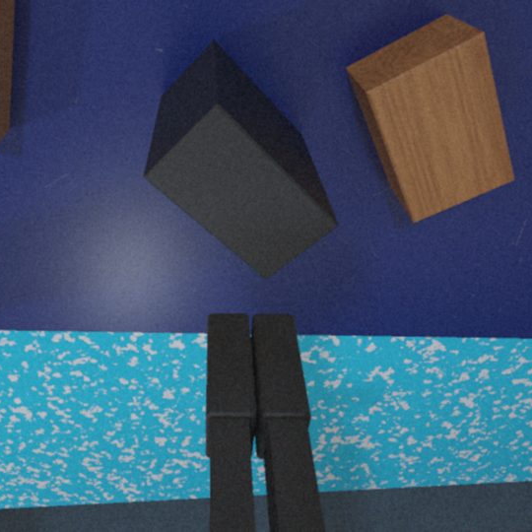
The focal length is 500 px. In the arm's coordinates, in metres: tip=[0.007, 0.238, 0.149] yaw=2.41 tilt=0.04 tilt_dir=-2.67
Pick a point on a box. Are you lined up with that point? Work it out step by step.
Box: at (237, 165)
Going straight down, the gripper lands at: (235, 203)
Gap right in the image ≈ 0.001 m
Gap up in the image ≈ 0.016 m
Image right, in the arm's axes = (cos(yaw), sin(yaw)) = (cos(2.41), sin(2.41)) = (-0.744, 0.668)
Image up, in the arm's axes = (-sin(yaw), cos(yaw)) = (-0.668, -0.744)
Move = gap right × image right + gap up × image up = 0.001 × (-0.744, 0.668) + 0.016 × (-0.668, -0.744) = (-0.011, -0.011) m
Goal = tip + move = (0.007, 0.238) + (-0.011, -0.011) = (-0.004, 0.227) m
Length of the move = √((-0.011)² + (-0.011)²) = 0.016 m
Lined up (within 0.02 m)? 0.016 < 0.02, so yes
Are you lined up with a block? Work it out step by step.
Block: at (434, 116)
Going straight down, the gripper lands at: (235, 203)
Gap right in the image ≈ 0.091 m
Gap up in the image ≈ 0.015 m
Image right, in the arm's axes = (cos(yaw), sin(yaw)) = (cos(2.41), sin(2.41)) = (-0.744, 0.668)
Image up, in the arm's axes = (-sin(yaw), cos(yaw)) = (-0.668, -0.744)
Move = gap right × image right + gap up × image up = 0.091 × (-0.744, 0.668) + 0.015 × (-0.668, -0.744) = (-0.078, 0.050) m
Goal = tip + move = (0.007, 0.238) + (-0.078, 0.050) = (-0.071, 0.288) m
Length of the move = √((-0.078)² + 0.050²) = 0.093 m
Lined up (within 0.02 m)? 0.093 ≥ 0.02, so no
